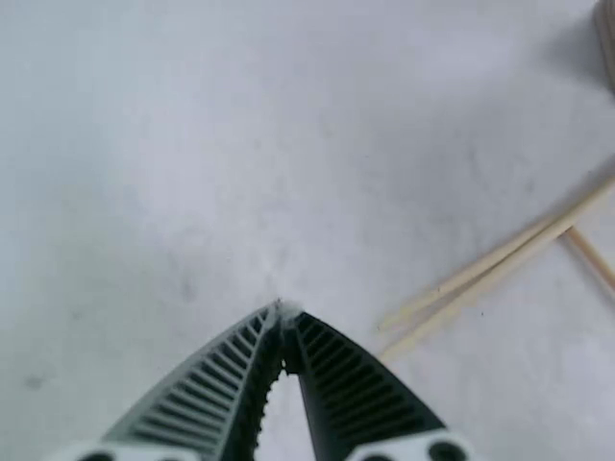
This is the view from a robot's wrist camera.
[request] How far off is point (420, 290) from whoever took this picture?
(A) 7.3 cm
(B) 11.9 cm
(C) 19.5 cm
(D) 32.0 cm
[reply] (C) 19.5 cm
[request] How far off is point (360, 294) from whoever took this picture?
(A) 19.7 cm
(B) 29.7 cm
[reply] (A) 19.7 cm
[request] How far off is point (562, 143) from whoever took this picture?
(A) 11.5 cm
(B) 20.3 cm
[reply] (B) 20.3 cm
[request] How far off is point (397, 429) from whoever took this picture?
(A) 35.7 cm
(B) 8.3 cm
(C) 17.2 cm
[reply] (B) 8.3 cm
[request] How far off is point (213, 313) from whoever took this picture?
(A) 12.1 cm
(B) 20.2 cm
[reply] (B) 20.2 cm
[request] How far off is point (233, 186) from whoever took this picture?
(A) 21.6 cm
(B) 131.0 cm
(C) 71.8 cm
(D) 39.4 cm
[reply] (A) 21.6 cm
